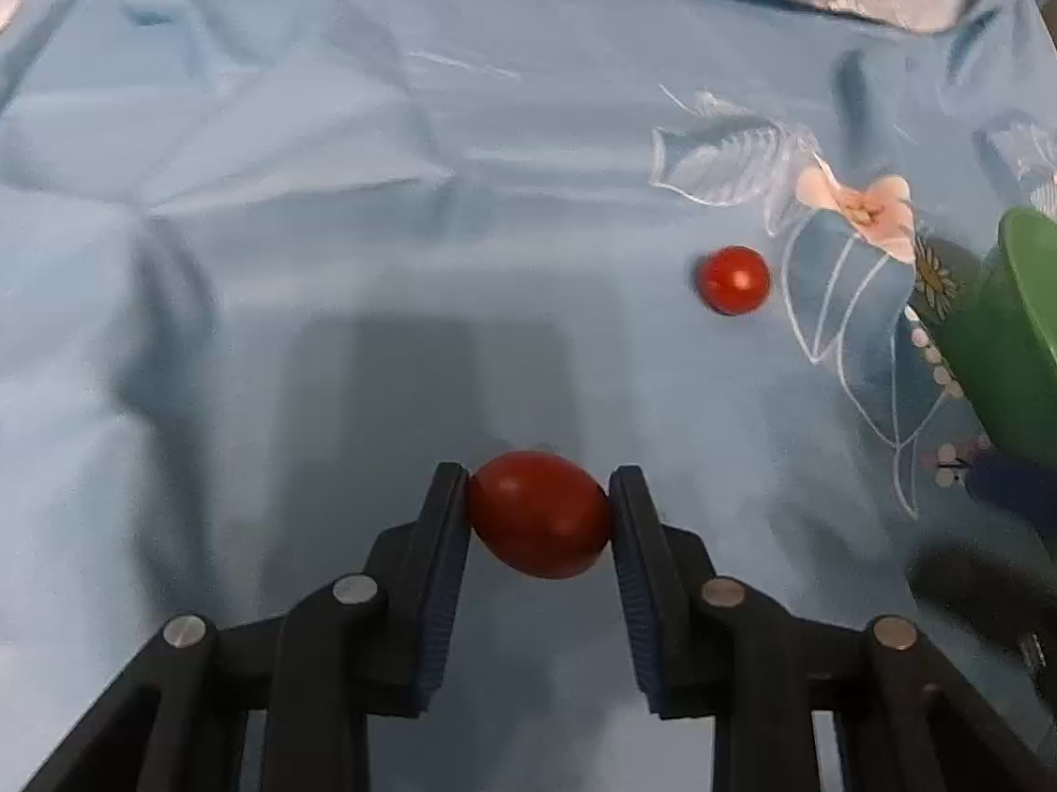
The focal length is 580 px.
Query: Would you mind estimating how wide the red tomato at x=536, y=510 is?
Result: Probably around 3.0 centimeters.
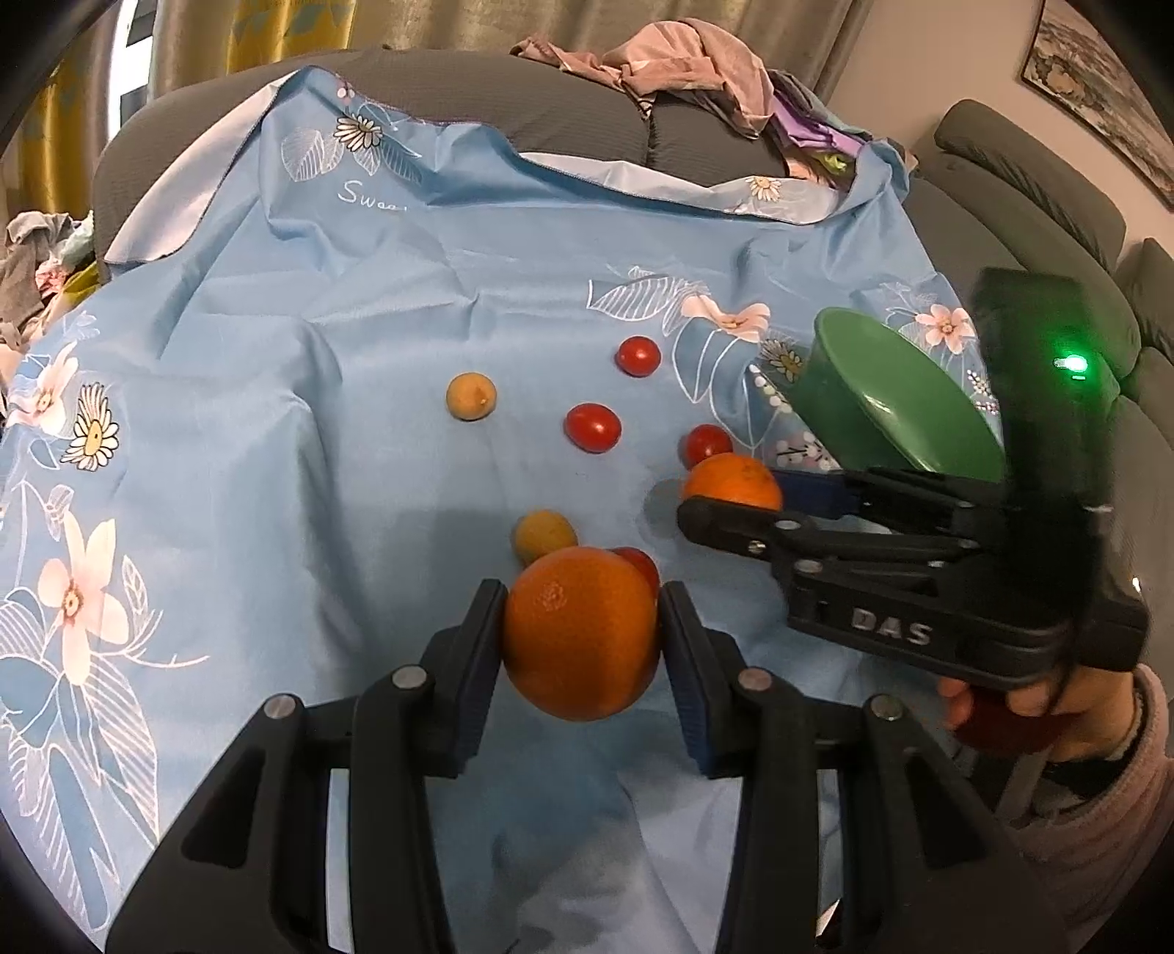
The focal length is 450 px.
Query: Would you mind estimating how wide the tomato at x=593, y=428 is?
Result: Probably around 3.0 centimeters.
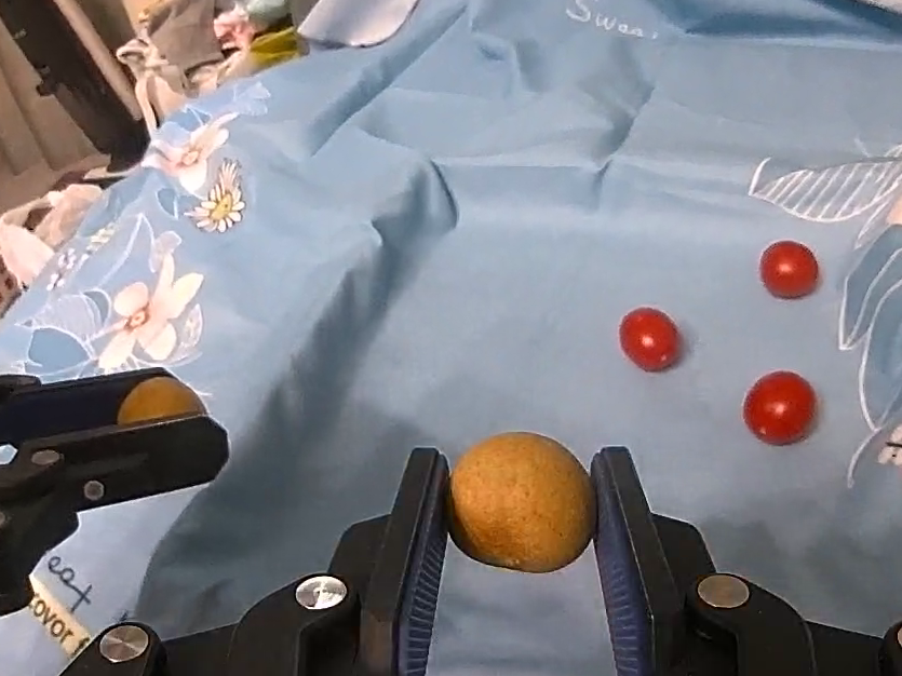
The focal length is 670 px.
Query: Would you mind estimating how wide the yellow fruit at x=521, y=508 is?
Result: Probably around 2.4 centimeters.
